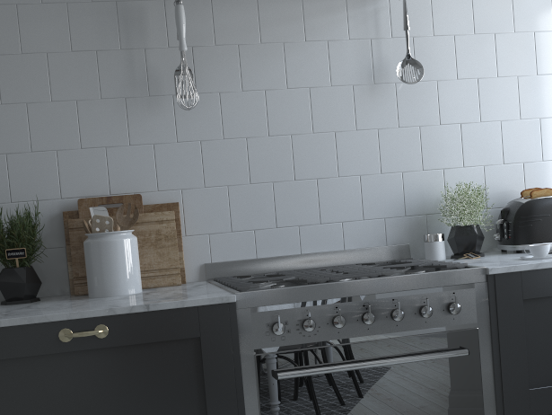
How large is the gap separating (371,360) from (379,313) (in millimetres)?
142

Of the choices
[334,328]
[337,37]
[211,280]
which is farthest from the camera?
[337,37]

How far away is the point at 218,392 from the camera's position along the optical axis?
7.30 ft

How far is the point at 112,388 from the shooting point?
7.12ft

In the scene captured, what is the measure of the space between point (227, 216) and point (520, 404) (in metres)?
1.17

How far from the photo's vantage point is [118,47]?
2.80 m

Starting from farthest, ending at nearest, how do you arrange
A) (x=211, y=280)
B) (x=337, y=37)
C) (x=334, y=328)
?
(x=337, y=37)
(x=211, y=280)
(x=334, y=328)

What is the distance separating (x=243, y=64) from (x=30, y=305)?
3.73 ft

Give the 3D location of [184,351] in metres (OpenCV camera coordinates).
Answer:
(-0.26, 0.41, 2.22)

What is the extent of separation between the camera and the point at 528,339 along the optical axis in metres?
2.45

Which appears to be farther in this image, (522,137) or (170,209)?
(522,137)

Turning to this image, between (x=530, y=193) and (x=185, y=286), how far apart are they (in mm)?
1309

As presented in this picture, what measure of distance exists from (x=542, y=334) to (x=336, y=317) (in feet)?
2.21

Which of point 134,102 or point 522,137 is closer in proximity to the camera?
point 134,102

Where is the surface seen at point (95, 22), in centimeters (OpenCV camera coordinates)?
(-62, -64, 279)

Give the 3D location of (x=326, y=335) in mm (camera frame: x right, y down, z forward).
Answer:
(147, 374, 2311)

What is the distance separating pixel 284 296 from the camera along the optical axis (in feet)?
7.50

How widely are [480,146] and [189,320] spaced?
1.46 metres

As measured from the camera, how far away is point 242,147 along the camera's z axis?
2.89 metres

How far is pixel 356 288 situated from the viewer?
233 cm

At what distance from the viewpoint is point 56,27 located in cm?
276

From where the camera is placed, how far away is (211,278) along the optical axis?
2829 mm

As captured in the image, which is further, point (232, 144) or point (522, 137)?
point (522, 137)
